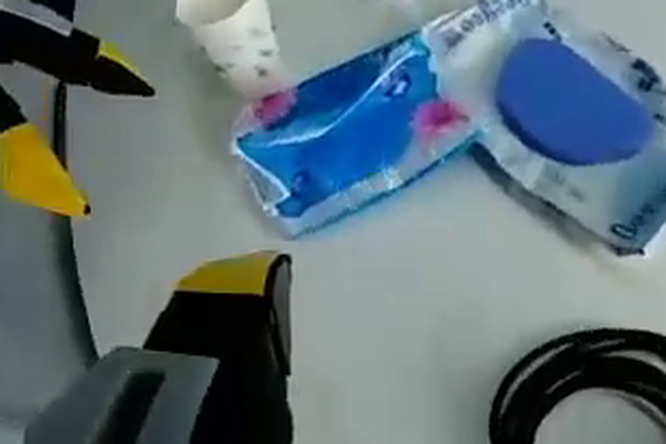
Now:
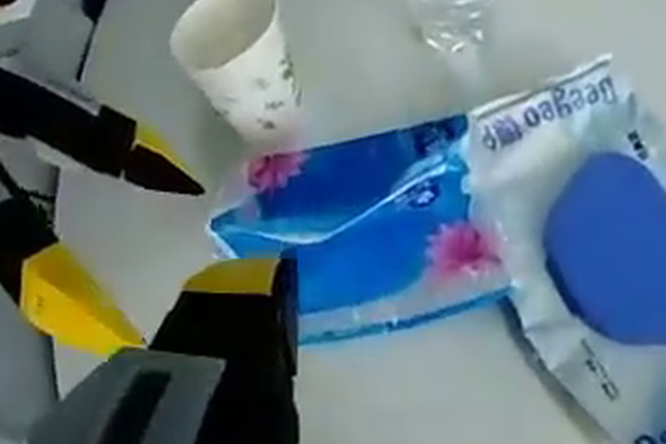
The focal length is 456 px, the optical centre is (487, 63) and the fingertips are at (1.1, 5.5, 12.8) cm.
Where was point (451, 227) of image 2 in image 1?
[425, 104]
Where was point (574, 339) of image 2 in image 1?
[539, 165]
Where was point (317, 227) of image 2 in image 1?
[321, 122]
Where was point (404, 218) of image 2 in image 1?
[387, 105]
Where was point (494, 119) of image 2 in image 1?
[440, 31]
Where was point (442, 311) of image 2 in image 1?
[430, 166]
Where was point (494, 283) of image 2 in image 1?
[467, 133]
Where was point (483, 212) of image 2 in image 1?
[448, 89]
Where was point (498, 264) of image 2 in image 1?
[468, 120]
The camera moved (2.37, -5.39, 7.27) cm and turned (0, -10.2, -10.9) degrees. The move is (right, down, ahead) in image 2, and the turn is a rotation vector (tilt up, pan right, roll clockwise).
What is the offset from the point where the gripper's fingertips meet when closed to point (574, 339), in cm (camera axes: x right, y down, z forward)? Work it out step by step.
Same point in image 1: (539, 165)
Lens distortion: too large to triangulate
Depth by eye ≈ 17.0 cm
Right of the camera ≈ 3.8 cm
Down from the camera ≈ 12.1 cm
From the fingertips = (right, down, depth) - fingertips = (3.8, 12.1, 17.0) - (1.1, 5.5, 12.8) = (2.7, 6.6, 4.2) cm
Between the fingers? no
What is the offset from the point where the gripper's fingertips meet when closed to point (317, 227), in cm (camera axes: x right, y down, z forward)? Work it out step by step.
Same point in image 1: (321, 122)
Lens distortion: too large to triangulate
Depth by eye ≈ 18.2 cm
Right of the camera ≈ -7.5 cm
Down from the camera ≈ 7.3 cm
From the fingertips = (right, down, depth) - fingertips = (-7.5, 7.3, 18.2) - (1.1, 5.5, 12.8) = (-8.6, 1.8, 5.4) cm
Between the fingers? no
